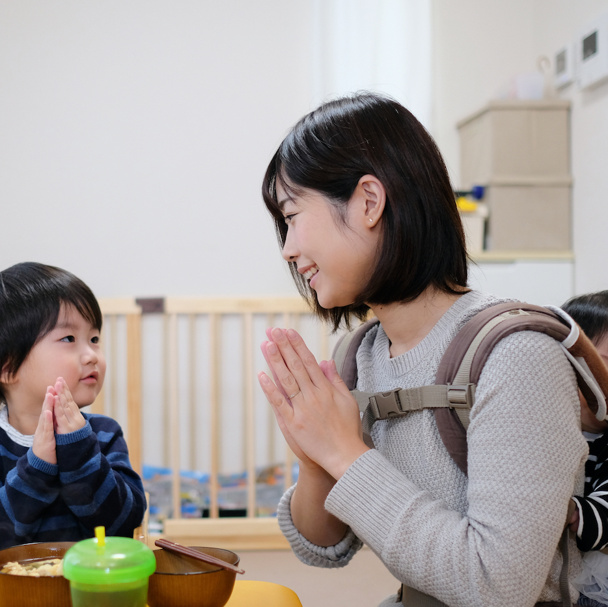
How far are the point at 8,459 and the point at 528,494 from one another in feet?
2.71

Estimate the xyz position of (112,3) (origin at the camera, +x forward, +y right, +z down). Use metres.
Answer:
(2.73, -0.76, -1.19)

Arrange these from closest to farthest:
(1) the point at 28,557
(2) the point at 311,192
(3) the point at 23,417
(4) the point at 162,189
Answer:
1. (1) the point at 28,557
2. (2) the point at 311,192
3. (3) the point at 23,417
4. (4) the point at 162,189

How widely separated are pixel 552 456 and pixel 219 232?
222cm

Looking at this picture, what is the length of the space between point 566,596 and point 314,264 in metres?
0.49

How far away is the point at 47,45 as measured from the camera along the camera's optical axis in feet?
8.89

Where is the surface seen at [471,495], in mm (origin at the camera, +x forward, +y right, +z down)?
(717, 177, 203)

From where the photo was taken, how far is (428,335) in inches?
35.0

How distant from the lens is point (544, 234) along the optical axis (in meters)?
2.60

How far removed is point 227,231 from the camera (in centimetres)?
279

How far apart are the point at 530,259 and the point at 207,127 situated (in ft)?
4.53

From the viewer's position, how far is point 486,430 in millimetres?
721

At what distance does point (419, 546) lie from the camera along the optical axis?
0.70 meters

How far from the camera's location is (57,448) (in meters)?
0.95

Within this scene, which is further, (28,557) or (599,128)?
(599,128)

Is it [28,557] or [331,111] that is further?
[331,111]

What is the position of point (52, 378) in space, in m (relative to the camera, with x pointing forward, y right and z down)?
(1.13, -0.42, 0.13)

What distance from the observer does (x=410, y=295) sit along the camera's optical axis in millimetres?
895

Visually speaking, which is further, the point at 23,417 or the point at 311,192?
the point at 23,417

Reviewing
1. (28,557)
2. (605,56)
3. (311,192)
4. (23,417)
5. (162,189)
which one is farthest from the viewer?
(162,189)

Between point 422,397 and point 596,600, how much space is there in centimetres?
35

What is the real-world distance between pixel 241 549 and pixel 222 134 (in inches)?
64.2

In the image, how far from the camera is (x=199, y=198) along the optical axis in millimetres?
2786
